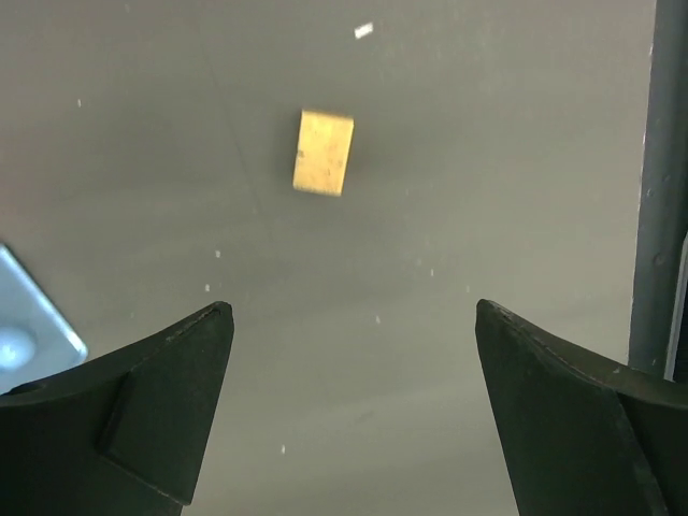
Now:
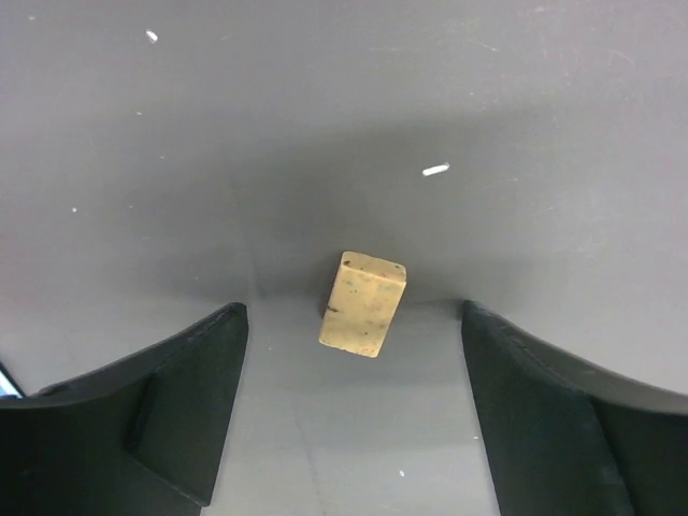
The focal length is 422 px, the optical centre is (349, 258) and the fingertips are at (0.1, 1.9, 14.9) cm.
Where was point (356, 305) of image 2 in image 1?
[317, 146]
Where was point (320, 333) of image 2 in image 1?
[293, 177]
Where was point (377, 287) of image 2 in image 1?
[332, 128]
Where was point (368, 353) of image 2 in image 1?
[333, 189]
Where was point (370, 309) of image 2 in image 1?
[329, 148]
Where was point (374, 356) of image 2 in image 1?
[339, 192]
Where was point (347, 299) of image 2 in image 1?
[310, 142]
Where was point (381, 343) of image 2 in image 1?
[342, 179]
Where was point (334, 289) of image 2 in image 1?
[300, 138]
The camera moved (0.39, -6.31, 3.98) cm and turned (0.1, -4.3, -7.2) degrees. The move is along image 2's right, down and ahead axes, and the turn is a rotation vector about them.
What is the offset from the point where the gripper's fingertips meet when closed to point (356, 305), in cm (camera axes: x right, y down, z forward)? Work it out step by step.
In image 1: (317, 146)
Lens distortion: small
Without the rotation = (317, 146) rotated by (-0.1, 4.3, 7.2) degrees = (363, 146)
Shift in y = 146 - 305 = -159 px
Pixels from centre = 146 - 258 = -112 px
Depth = (focal length * move down - pixels from centre * move ahead) / shift = (422 * (-6.31) - (-112) * 3.98) / (-159) = (-2662.82 - (-445.76)) / (-159) = -2217.06 / (-159) = 13.9 cm
Right of the camera = (x - centre x) * depth / focal length = (356 - 349) * 13.9 / 422 = 0.2 cm
Down from the camera = (y - centre y) * depth / focal length = (305 - 258) * 13.9 / 422 = 1.5 cm
From the fingertips = (right, down, depth) - fingertips = (0.2, 1.5, 13.9) - (0.1, 1.9, 14.9) = (0.1, -0.4, -1.0) cm
Between the fingers? maybe
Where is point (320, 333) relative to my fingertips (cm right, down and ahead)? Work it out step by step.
In image 1: (293, 177)
Lens distortion: small
Without the rotation = (293, 177) rotated by (-0.1, 4.3, 7.2) degrees = (335, 174)
Shift in y = 174 - 333 = -159 px
Pixels from centre = 174 - 258 = -84 px
Depth = (focal length * move down - pixels from centre * move ahead) / shift = (422 * (-6.31) - (-84) * 3.98) / (-159) = (-2662.82 - (-334.32)) / (-159) = -2328.5 / (-159) = 14.6 cm
Right of the camera = (x - centre x) * depth / focal length = (320 - 349) * 14.6 / 422 = -1.0 cm
Down from the camera = (y - centre y) * depth / focal length = (333 - 258) * 14.6 / 422 = 2.6 cm
From the fingertips = (right, down, depth) - fingertips = (-1.0, 2.6, 14.6) - (0.1, 1.9, 14.9) = (-1.1, 0.7, -0.3) cm
Between the fingers? yes
